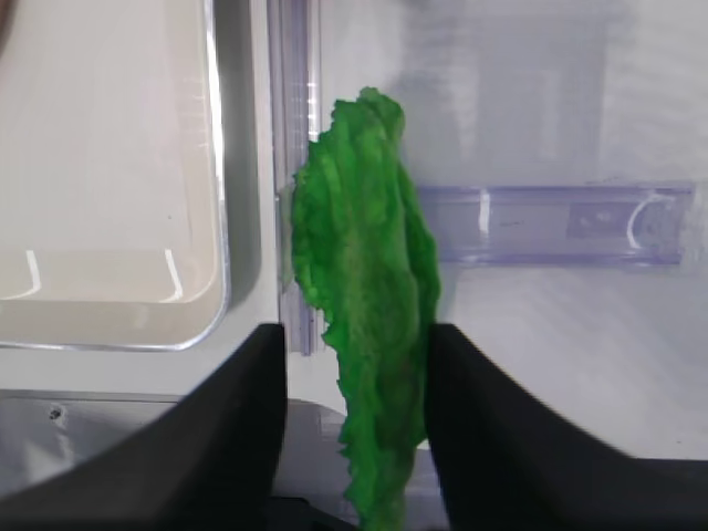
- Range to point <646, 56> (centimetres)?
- 20.5 cm or so.
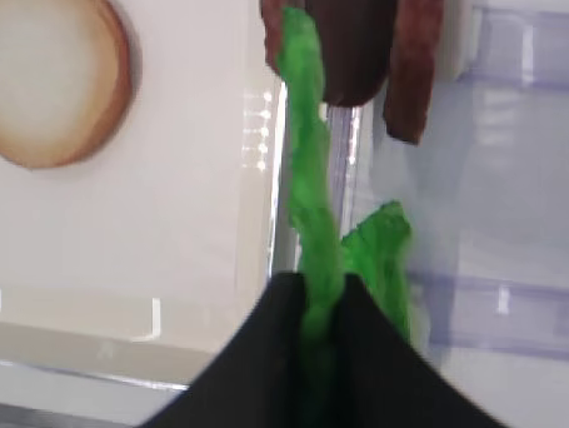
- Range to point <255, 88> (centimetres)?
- 29.7 cm or so.
